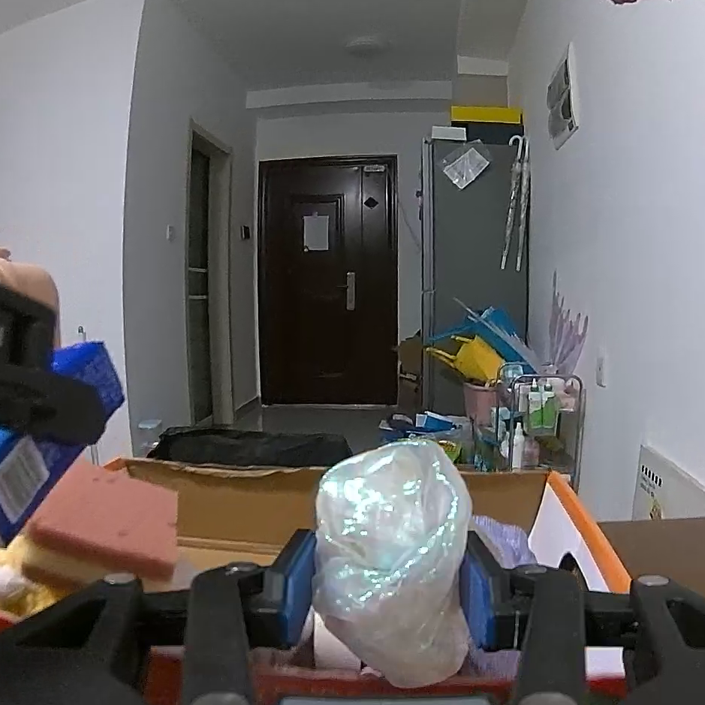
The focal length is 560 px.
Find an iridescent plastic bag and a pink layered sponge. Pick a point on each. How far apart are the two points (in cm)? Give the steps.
Iridescent plastic bag: at (395, 508), depth ≈ 12.7 cm
Pink layered sponge: at (103, 522), depth ≈ 23.2 cm
Gap in the image plane ≈ 13.6 cm
Depth gap = 23.2 - 12.7 = 10.5 cm
Distance = sqrt(gap in the image plane^2 + depth gap^2) = sqrt(13.6^2 + 10.5^2) = 17.2 cm
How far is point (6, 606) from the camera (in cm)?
20.8
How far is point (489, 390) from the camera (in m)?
2.422
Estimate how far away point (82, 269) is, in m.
2.437
